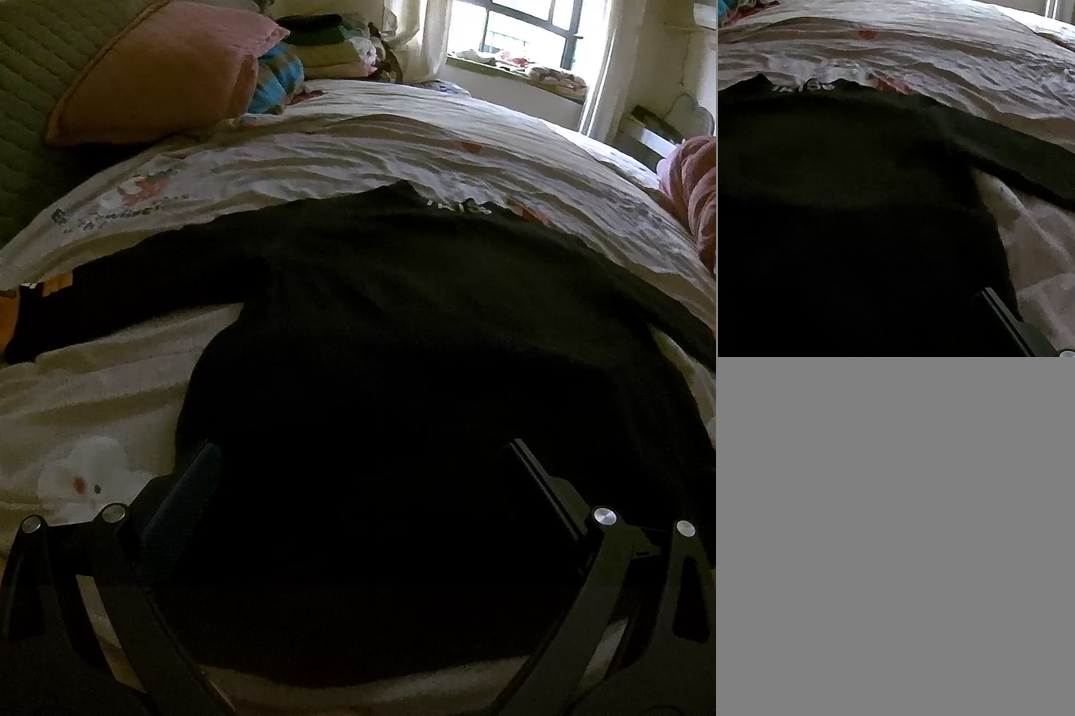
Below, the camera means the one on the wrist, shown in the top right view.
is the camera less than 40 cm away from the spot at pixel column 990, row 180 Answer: Yes.
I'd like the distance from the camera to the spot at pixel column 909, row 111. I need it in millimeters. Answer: Estimated at 387 mm.
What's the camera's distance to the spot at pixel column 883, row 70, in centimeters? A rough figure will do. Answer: Its depth is about 53 cm.
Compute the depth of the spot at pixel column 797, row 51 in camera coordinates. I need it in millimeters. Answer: The camera is 582 mm from the spot at pixel column 797, row 51.
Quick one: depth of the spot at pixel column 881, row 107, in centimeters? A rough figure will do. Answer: Roughly 39 cm from the viewpoint.
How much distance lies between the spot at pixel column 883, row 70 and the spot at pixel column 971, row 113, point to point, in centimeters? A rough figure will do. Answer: Somewhere around 19 cm.
